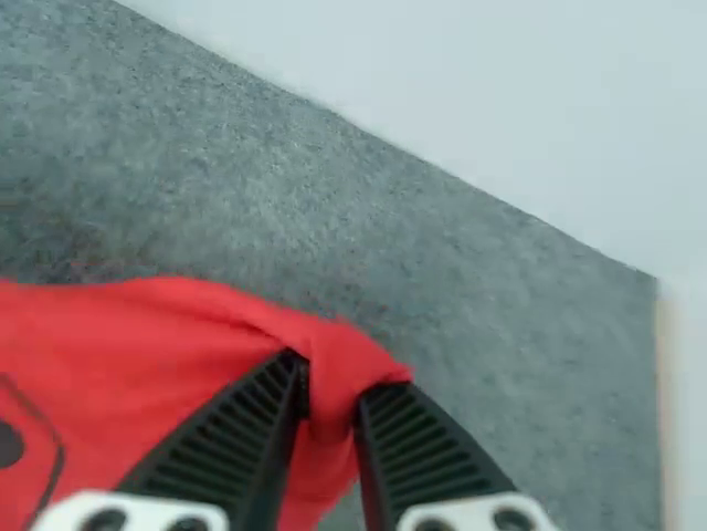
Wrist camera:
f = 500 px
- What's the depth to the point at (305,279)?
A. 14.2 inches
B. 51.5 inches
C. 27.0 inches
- A
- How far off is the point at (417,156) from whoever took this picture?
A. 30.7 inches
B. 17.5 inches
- B
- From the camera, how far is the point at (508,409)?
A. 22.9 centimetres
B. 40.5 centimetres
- B
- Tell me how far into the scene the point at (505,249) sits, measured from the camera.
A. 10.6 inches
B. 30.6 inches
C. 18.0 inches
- C
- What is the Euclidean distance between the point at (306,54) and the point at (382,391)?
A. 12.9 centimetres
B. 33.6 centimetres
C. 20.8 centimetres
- B
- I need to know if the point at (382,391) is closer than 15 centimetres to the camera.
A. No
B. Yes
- B
